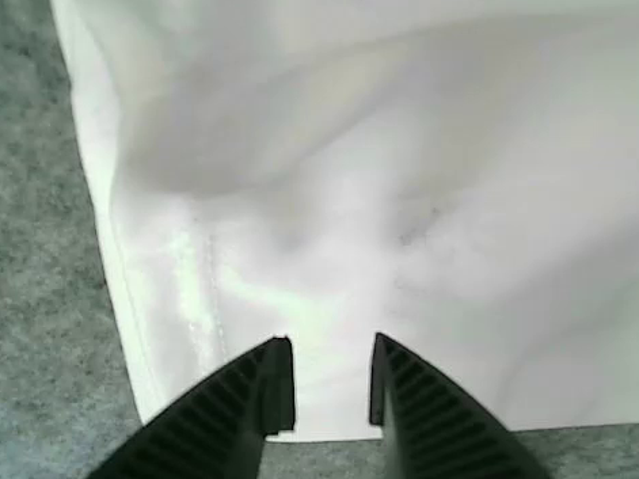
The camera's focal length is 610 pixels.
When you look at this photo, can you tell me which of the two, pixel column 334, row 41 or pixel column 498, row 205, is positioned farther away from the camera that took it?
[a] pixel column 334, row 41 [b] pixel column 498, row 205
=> [b] pixel column 498, row 205
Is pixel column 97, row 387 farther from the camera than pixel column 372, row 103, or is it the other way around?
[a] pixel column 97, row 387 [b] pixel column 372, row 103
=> [a] pixel column 97, row 387
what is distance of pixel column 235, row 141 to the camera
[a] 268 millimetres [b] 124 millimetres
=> [b] 124 millimetres
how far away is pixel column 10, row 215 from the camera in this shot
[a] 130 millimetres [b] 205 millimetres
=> [a] 130 millimetres
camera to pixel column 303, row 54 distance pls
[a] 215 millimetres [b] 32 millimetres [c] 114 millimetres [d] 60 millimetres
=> [c] 114 millimetres
